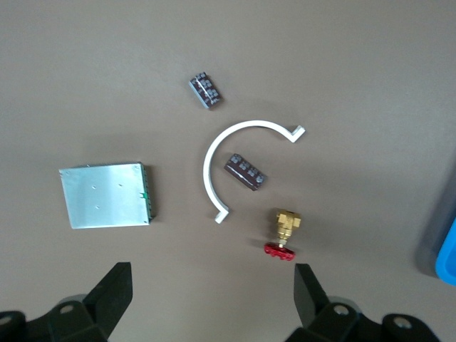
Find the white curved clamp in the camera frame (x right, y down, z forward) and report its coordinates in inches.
(4.0, -2.4, 16.1)
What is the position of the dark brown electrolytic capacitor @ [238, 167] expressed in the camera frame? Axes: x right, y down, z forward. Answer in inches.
(0.5, -0.4, 16.6)
